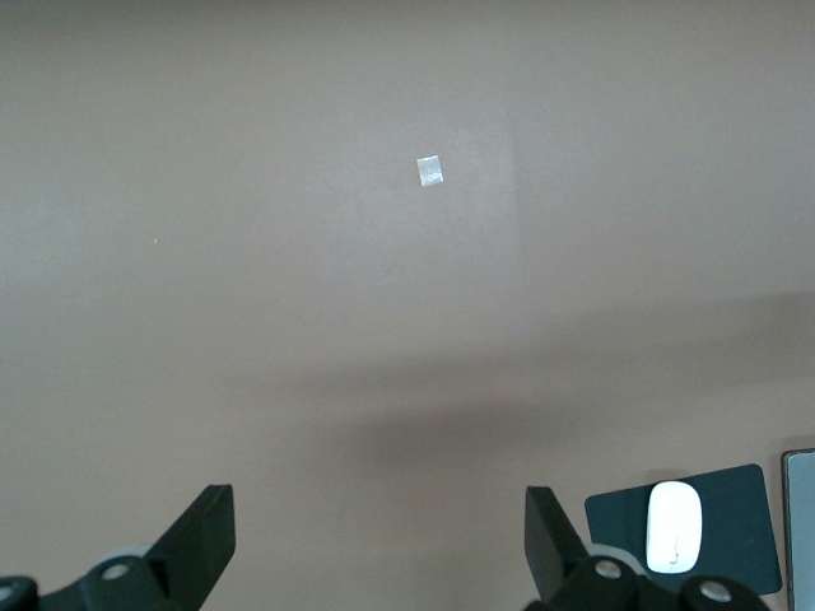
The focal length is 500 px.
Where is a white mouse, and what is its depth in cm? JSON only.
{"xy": [675, 505], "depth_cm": 55.4}
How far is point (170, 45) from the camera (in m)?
0.541
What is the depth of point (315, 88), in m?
0.539
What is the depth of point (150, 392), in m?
0.589
